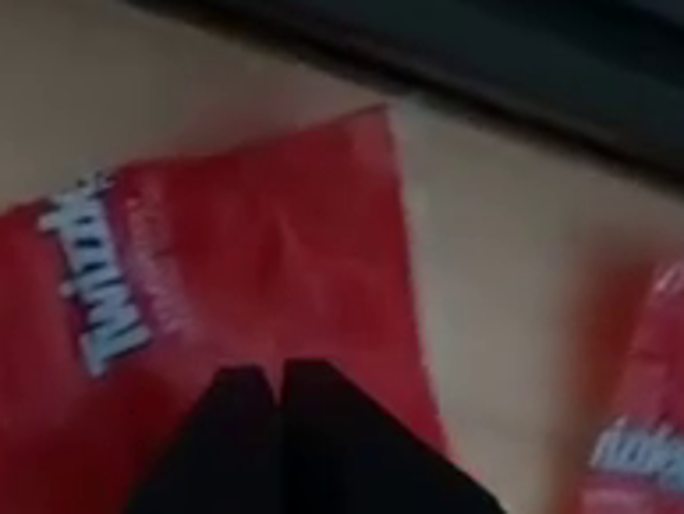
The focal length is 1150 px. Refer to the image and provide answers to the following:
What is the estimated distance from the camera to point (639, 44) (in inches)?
5.42

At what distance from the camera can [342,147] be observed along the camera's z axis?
12.5 centimetres

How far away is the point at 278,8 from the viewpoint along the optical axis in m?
0.119

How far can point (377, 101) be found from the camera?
136 mm

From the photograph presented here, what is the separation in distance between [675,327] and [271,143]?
0.063 metres

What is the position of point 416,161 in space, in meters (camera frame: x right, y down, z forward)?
(0.008, -0.011, 0.139)

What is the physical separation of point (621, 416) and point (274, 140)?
0.197 feet

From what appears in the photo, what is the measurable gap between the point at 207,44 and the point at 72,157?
20 millimetres

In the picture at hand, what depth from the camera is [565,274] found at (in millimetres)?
150

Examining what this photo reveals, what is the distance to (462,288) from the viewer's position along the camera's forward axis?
0.469ft

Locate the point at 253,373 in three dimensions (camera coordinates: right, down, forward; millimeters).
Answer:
(-8, 10, 102)

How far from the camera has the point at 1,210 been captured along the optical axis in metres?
0.111

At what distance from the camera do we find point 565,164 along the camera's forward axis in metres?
0.149

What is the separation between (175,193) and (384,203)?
0.076 ft

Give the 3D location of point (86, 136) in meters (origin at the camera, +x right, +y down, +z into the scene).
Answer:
(-0.027, -0.013, 0.120)

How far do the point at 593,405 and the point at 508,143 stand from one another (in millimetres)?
35

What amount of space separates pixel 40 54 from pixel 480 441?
0.230 feet

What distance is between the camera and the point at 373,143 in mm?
126
